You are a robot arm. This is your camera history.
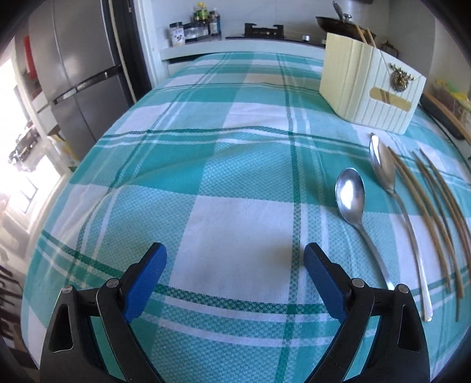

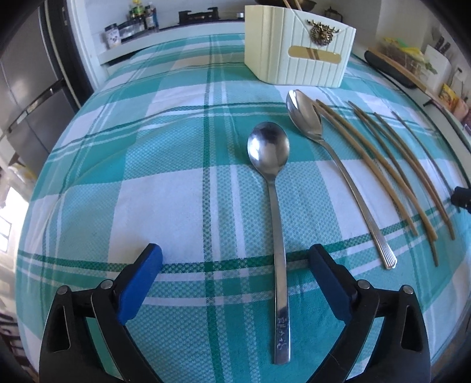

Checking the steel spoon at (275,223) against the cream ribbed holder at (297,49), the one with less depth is the steel spoon.
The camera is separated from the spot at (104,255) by 0.109 m.
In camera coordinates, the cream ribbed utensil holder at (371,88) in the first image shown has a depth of 0.161 m.
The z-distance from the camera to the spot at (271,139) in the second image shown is 0.142 m.
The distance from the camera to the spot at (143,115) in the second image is 0.197 m.
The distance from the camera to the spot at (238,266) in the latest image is 0.109 m.
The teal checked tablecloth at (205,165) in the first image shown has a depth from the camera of 0.166 m.
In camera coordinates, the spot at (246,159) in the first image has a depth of 0.167 m.
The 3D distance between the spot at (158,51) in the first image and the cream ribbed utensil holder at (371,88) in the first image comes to 0.729 m.
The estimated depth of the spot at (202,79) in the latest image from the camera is 0.242 m.
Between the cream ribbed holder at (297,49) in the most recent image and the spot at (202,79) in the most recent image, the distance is 0.152 m.
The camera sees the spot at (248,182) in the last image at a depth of 0.142 m.
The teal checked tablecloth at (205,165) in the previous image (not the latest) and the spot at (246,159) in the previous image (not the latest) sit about 0.038 m from each other.
